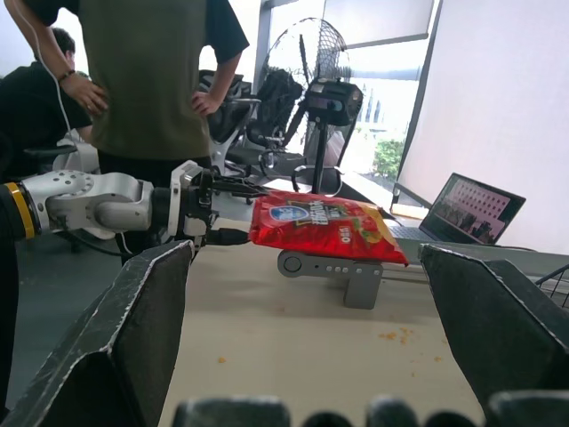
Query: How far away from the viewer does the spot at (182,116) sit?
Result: 40.4 inches
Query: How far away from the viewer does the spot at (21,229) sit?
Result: 13.7 inches
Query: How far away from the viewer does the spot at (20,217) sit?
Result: 13.6 inches
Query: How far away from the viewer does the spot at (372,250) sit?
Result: 18.1 inches
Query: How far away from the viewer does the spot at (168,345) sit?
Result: 3.1 inches
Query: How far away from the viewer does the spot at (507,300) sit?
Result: 2.7 inches
